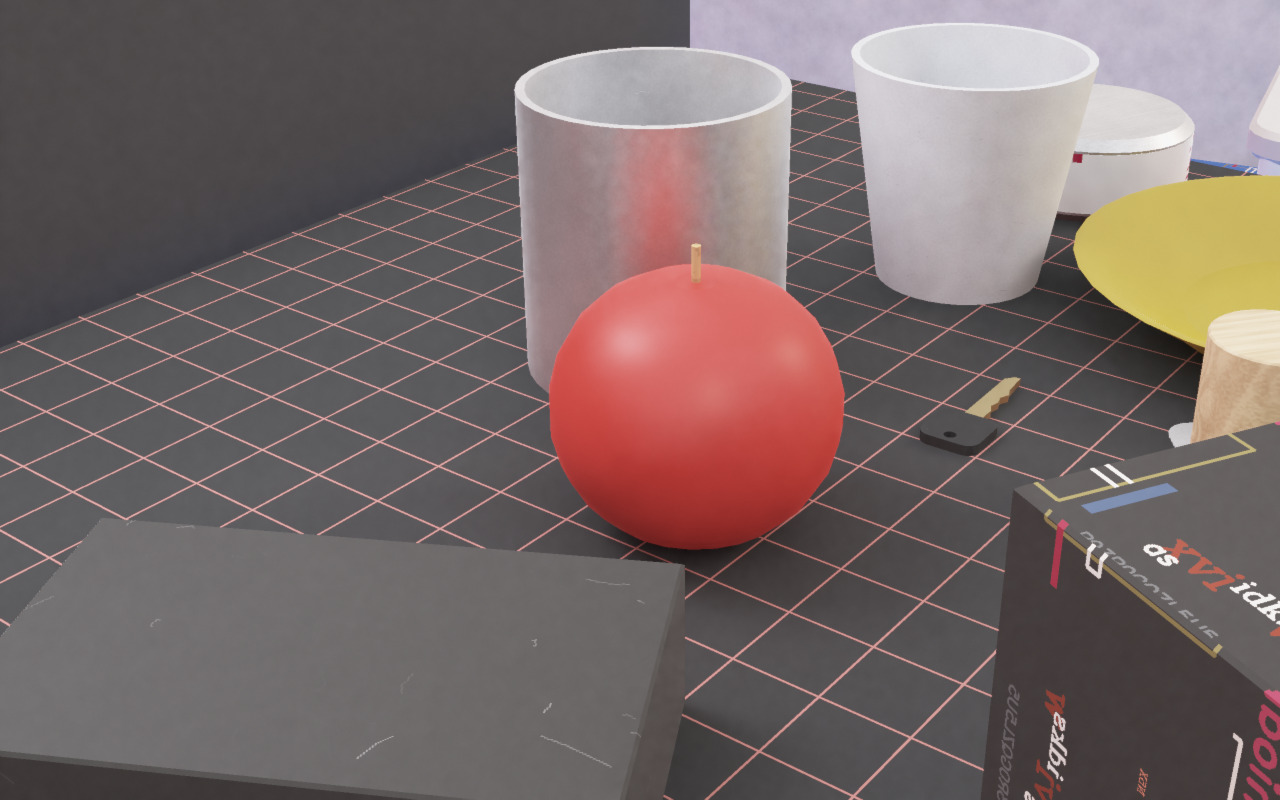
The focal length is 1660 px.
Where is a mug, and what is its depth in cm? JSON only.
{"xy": [645, 176], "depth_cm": 49.5}
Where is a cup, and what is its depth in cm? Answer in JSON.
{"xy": [967, 153], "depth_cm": 57.1}
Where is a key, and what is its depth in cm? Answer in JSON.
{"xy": [968, 424], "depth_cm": 51.9}
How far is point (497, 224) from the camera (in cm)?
68.4
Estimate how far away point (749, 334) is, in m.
0.427
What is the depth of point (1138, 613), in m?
0.233
